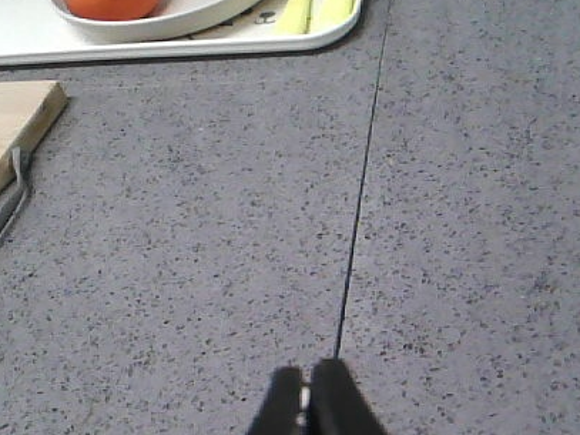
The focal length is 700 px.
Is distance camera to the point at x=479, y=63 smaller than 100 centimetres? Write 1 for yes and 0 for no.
1
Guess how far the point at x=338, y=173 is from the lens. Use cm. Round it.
It's 38 centimetres away.
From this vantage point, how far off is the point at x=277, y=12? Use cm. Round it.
The depth is 51 centimetres.
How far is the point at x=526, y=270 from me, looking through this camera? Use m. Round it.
Around 0.31 metres.
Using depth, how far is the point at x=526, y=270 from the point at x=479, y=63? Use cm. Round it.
Around 17 centimetres, point to point.
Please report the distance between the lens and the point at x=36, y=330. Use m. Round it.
Looks like 0.34 metres.
